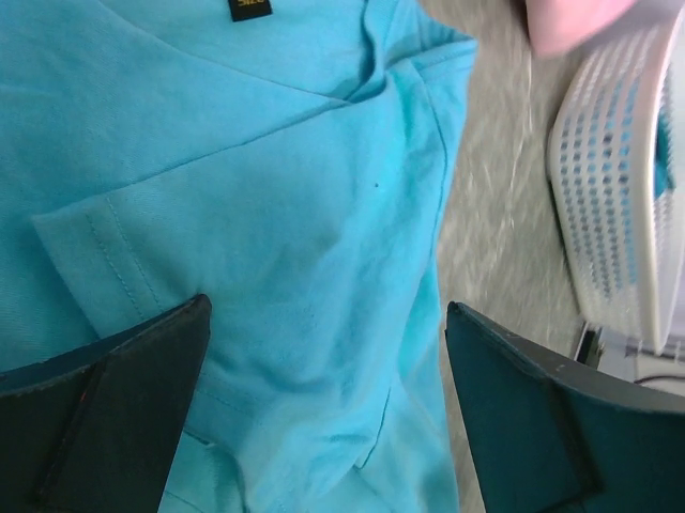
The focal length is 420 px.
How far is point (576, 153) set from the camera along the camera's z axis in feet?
1.214

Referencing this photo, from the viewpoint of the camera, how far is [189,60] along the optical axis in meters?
0.139

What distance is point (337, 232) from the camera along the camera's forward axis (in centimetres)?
17.8

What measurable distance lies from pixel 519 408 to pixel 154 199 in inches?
4.53

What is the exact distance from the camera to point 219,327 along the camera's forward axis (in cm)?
14.8

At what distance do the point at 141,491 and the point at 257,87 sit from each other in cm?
13.4

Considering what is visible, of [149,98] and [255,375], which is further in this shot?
[255,375]

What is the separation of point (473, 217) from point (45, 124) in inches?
10.17

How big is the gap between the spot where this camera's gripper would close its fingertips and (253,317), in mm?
28

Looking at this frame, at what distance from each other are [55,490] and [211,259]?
3.16 inches

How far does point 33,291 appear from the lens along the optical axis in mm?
117

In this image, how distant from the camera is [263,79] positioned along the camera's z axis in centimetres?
15.8

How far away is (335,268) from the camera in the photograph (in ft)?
0.588

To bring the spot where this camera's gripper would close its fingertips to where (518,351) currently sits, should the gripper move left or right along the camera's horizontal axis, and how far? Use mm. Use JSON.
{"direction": "right", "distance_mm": 47}

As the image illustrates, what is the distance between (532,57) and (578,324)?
0.347 meters

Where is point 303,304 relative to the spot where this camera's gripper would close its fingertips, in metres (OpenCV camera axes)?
(-0.009, 0.000, 0.020)

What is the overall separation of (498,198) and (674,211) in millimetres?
408

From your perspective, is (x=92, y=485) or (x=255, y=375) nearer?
(x=92, y=485)

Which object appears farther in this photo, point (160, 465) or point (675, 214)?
point (675, 214)

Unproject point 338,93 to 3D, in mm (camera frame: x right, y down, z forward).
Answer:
(-1, -74, 187)

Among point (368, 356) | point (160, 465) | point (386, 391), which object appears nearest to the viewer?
point (160, 465)

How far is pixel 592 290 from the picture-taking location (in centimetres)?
47.3

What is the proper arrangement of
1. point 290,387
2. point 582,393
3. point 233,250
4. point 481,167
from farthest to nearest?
point 481,167 → point 290,387 → point 233,250 → point 582,393

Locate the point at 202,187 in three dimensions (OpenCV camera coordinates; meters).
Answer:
(-0.046, -0.024, 0.140)

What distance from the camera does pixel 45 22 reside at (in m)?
0.111

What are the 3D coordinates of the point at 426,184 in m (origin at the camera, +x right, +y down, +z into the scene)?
(0.043, -0.038, 0.211)

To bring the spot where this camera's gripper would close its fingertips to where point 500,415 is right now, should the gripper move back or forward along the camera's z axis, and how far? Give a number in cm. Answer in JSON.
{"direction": "back", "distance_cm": 5.2}
